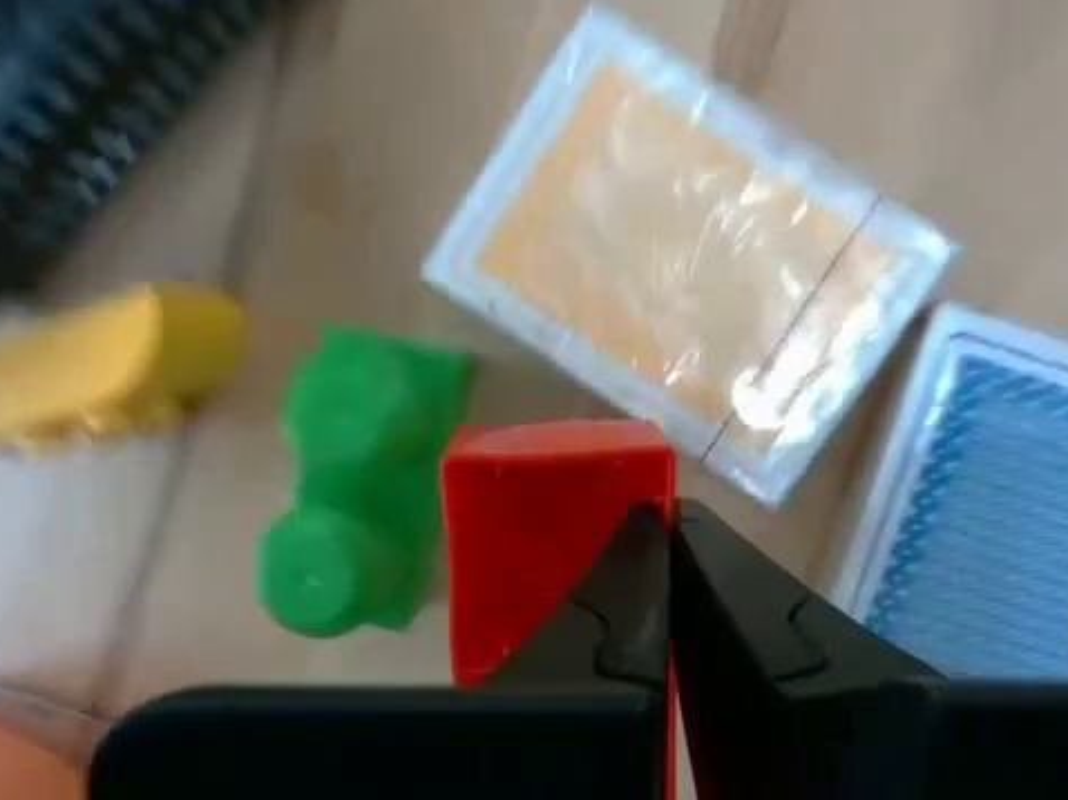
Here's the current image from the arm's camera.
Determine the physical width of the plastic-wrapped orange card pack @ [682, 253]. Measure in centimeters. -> 9 cm
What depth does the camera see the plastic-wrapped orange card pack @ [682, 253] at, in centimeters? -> 15 cm
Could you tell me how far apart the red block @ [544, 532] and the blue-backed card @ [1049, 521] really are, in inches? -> 4 in
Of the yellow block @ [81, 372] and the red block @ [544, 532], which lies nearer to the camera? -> the red block
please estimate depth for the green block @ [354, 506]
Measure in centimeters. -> 14 cm
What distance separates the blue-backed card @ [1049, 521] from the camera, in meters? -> 0.15 m
